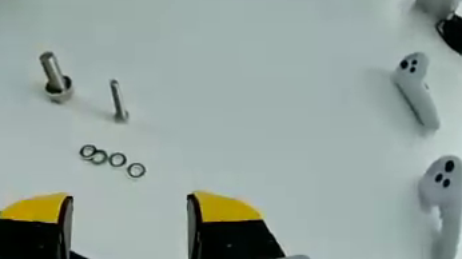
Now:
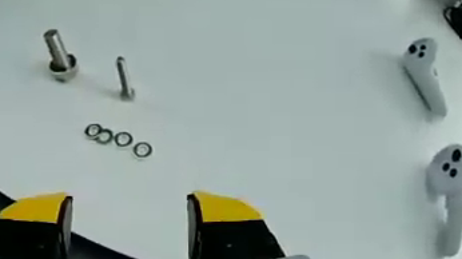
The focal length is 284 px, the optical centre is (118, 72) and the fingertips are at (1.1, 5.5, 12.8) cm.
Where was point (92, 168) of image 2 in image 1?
[87, 188]
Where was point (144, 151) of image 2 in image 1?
[138, 171]
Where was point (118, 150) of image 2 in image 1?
[112, 170]
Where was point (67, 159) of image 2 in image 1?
[62, 179]
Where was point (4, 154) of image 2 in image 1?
[0, 172]
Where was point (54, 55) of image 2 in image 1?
[49, 77]
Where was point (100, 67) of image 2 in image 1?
[95, 89]
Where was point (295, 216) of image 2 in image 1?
[294, 230]
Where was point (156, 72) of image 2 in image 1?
[150, 92]
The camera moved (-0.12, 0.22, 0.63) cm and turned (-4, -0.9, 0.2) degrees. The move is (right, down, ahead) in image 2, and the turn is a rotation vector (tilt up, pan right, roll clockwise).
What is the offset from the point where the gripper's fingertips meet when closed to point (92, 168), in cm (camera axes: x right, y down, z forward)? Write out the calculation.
Match in image 1: (87, 188)
Lens distortion: small
With the camera's turn undone = (87, 188) rotated by (4, 0.9, -0.2) degrees = (93, 165)
Parallax in y = 165 − 168 = -3 px, too small to triangulate
Depth ≈ 26.9 cm
Right of the camera ≈ -2.5 cm
Down from the camera ≈ 9.6 cm
From the fingertips = (right, down, depth) − fingertips = (-2.5, 9.6, 26.9) − (1.1, 5.5, 12.8) = (-3.6, 4.1, 14.1) cm
Between the fingers? no
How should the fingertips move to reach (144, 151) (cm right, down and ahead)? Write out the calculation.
Match in image 1: (138, 171)
Lens distortion: small
With the camera's turn undone = (138, 171) rotated by (4, 0.9, -0.2) degrees = (142, 149)
Parallax in x = 142 − 144 = -2 px, too small to triangulate
Depth ≈ 27.3 cm
Right of the camera ≈ 2.6 cm
Down from the camera ≈ 7.8 cm
From the fingertips = (right, down, depth) − fingertips = (2.6, 7.8, 27.3) − (1.1, 5.5, 12.8) = (1.5, 2.3, 14.5) cm
Between the fingers? no
